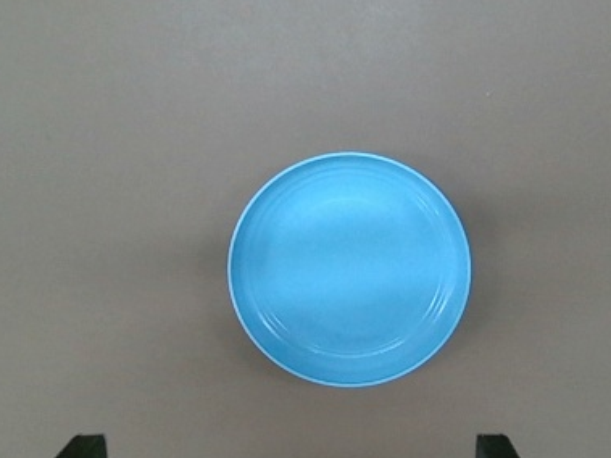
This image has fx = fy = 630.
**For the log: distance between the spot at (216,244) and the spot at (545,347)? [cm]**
29.8 cm

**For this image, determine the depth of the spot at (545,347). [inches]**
21.1 in

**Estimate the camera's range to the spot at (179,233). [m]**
0.534 m

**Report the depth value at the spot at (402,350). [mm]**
530 mm

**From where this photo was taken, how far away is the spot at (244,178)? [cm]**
52.2 cm

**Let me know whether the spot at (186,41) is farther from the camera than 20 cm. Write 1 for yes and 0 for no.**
1

